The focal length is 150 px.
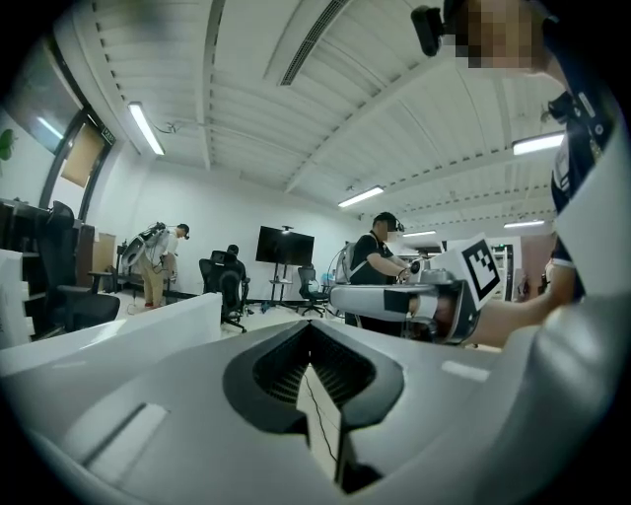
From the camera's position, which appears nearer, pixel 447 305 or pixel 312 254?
pixel 447 305

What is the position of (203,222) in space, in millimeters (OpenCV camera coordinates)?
(-2119, -560, 2541)

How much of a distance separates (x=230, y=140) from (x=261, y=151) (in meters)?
0.573

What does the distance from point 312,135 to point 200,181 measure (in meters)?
2.371

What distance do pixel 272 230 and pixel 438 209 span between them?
4.056m

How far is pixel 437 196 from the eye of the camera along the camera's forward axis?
106.35 inches

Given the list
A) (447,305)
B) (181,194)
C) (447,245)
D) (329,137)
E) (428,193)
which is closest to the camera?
(447,305)

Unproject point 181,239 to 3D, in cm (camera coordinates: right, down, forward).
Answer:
(-247.2, -22.2, 232.3)

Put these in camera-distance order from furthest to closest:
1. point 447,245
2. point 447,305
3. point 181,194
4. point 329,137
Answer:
point 447,245 → point 181,194 → point 329,137 → point 447,305

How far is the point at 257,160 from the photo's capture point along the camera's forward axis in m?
2.524

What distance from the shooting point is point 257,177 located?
10.135 feet

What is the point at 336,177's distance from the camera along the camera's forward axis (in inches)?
110.85

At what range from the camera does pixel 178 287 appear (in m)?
2.254

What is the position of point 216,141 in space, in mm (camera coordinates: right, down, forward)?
(-1630, -1881, 1965)

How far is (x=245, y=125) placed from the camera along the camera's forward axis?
1683mm

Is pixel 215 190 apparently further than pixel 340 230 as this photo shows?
No

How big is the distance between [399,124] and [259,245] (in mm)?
2978

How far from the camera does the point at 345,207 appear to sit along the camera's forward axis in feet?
13.455

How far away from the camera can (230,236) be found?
2804 mm

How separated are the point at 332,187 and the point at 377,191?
1.160 metres

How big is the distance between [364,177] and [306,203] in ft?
5.156

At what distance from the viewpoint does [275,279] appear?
3.057 m

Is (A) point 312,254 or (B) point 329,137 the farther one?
(A) point 312,254
